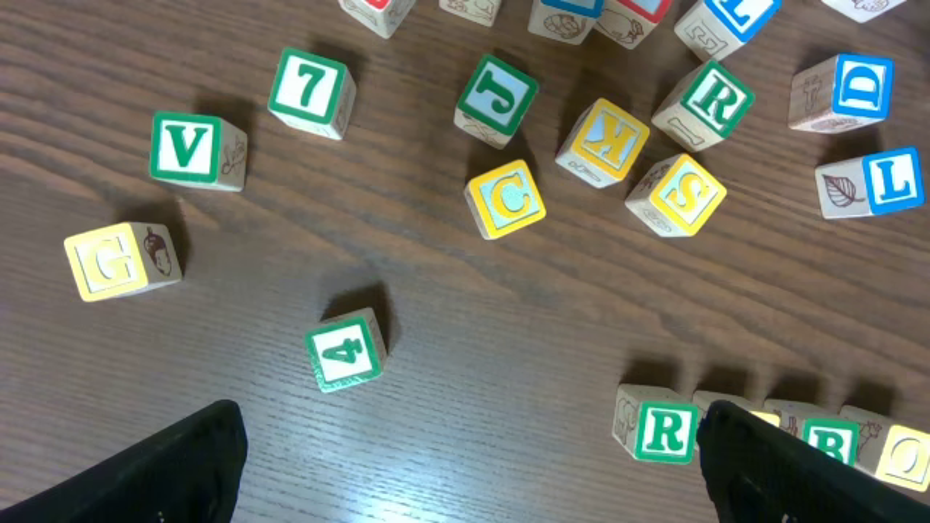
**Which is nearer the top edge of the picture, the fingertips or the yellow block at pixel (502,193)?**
The yellow block at pixel (502,193) is closer to the top edge than the fingertips.

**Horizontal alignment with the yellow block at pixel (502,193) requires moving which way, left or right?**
Should be right.

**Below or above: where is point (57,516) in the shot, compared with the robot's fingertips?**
Point (57,516) appears below the robot's fingertips in the shot.

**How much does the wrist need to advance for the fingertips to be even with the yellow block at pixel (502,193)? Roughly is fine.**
Roughly 14 cm.

